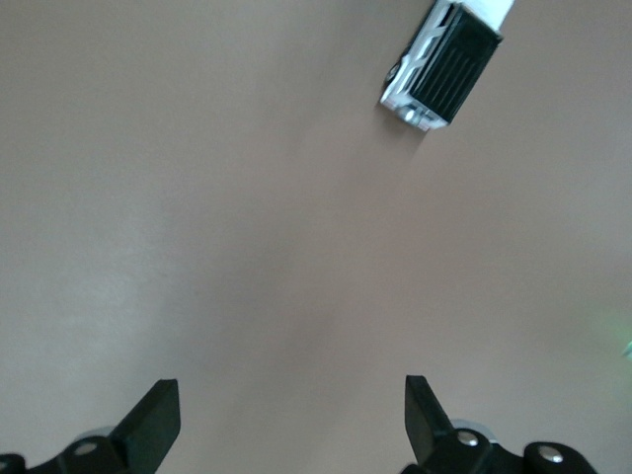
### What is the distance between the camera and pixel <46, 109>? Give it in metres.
0.274

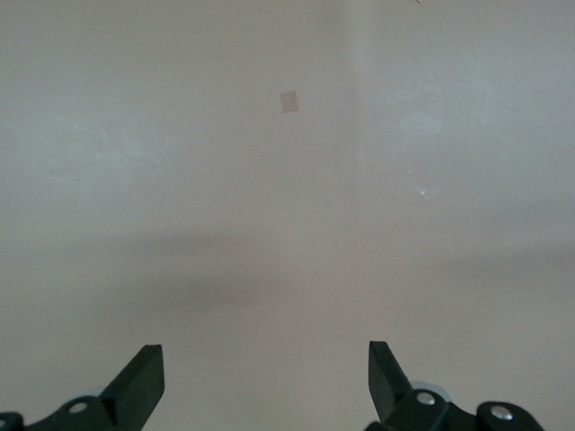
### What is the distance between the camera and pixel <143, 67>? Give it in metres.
0.523

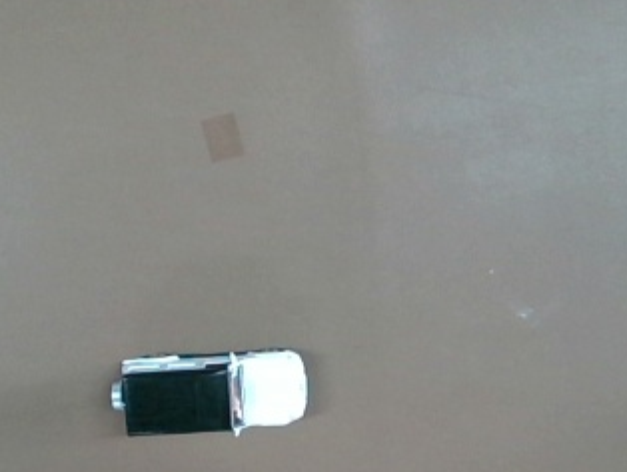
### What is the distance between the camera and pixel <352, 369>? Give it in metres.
0.551

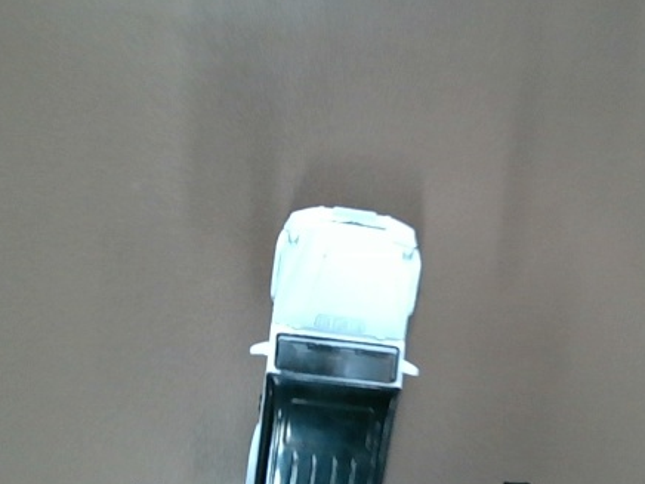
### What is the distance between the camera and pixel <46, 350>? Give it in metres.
0.223

